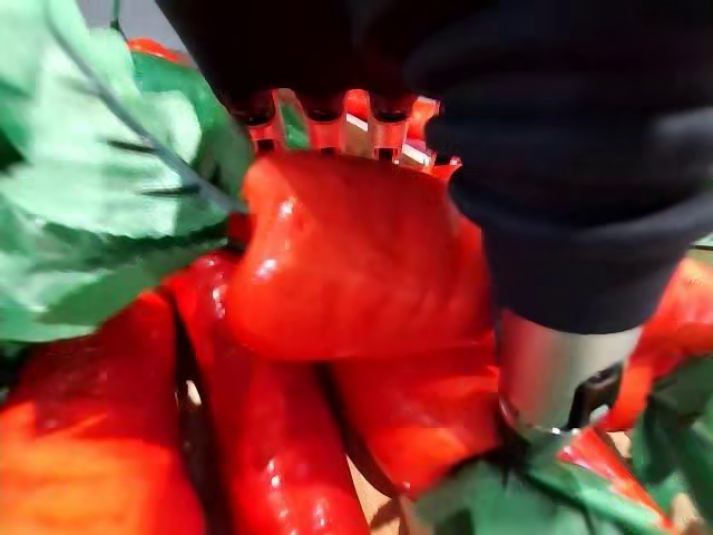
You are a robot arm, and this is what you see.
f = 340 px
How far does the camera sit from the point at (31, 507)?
0.078m, roughly.
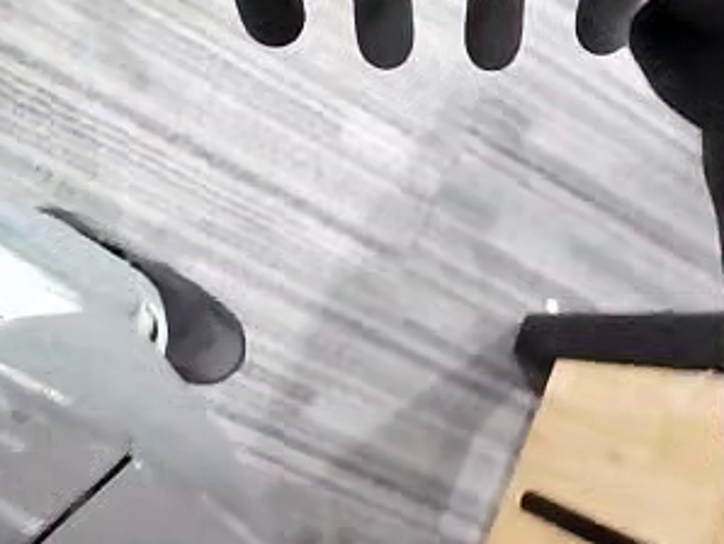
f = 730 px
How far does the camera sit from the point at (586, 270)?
0.705m, roughly.
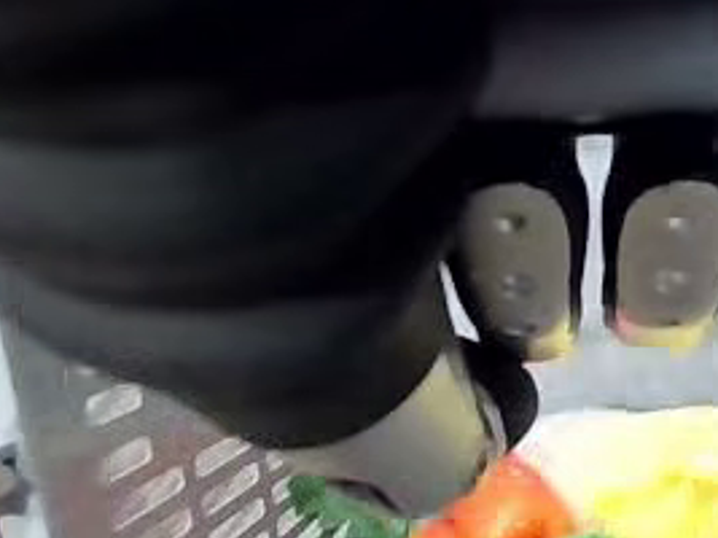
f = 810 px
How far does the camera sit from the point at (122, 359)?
0.073m, roughly.
